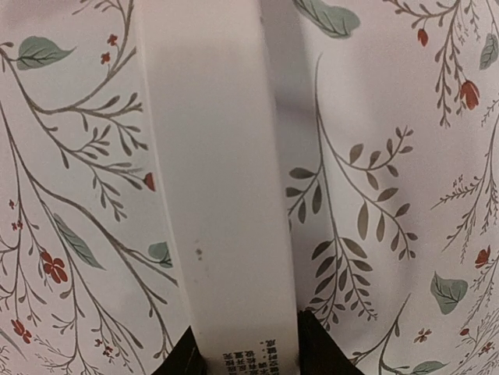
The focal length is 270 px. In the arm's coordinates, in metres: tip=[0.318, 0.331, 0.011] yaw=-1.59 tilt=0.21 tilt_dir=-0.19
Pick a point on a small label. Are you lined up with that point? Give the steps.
Small label: at (248, 362)
Spot straight below the gripper: (253, 320)
Offset right in the picture: about -0.002 m
Offset up in the picture: about 0.008 m, ignoring height (the point only appears below the landing spot because of the viewpoint)
Picture right, in the arm's axes = (cos(yaw), sin(yaw)) = (cos(-1.59), sin(-1.59)) = (-0.019, -1.000)
Picture up, in the arm's axes = (-sin(yaw), cos(yaw)) = (1.000, -0.019)
Move = offset right * picture right + offset up * picture up = -0.002 * (-0.019, -1.000) + 0.008 * (1.000, -0.019) = (0.008, 0.002) m
Target = tip + move = (0.318, 0.331) + (0.008, 0.002) = (0.326, 0.333) m
Length of the move = sqrt(0.008^2 + 0.002^2) = 0.008 m
Lined up (within 0.02 m)? 0.008 < 0.02, so yes
